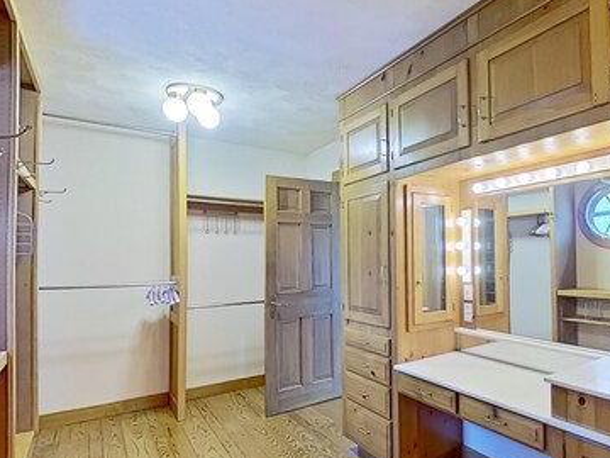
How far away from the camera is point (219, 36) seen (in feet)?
7.59

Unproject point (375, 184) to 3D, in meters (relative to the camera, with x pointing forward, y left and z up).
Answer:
(2.64, -0.44, 0.27)

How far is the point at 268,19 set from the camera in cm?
213

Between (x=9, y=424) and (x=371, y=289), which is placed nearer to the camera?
(x=9, y=424)

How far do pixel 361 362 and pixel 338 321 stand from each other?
4.13 ft

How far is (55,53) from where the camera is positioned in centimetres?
265

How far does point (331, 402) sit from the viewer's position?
3.83 meters

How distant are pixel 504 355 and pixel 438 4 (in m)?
1.80

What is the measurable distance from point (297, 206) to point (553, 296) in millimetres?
2260

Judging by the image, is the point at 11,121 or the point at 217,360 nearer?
the point at 11,121

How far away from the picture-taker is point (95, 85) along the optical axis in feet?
10.1

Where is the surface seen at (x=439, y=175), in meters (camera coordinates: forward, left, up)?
(2.46, -0.78, 0.30)

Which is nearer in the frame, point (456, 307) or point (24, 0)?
point (24, 0)

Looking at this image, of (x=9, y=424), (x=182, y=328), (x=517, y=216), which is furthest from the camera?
(x=182, y=328)

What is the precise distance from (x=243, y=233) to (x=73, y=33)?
2.30 m

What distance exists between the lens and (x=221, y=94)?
3.10 meters

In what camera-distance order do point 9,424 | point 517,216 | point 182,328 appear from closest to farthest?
point 9,424, point 517,216, point 182,328

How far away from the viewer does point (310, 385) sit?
3813mm

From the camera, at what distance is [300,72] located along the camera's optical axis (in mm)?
2673

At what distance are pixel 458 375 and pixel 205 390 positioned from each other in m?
2.72

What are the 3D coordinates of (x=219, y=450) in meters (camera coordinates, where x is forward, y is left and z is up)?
(3.05, 0.55, -1.49)

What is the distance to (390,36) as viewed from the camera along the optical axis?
7.34 ft

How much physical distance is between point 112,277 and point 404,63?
289cm
